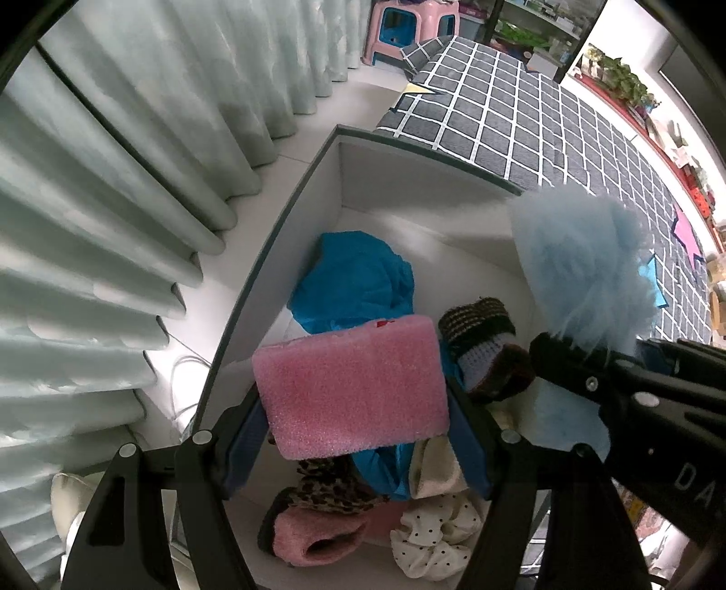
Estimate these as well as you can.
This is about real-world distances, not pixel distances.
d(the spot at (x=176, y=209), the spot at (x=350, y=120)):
73 cm
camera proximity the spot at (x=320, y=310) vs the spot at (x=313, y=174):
The spot at (x=313, y=174)
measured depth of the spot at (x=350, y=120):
90 cm
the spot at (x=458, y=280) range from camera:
22 cm
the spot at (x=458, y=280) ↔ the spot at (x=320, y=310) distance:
12 cm
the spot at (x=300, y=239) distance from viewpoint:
17 cm
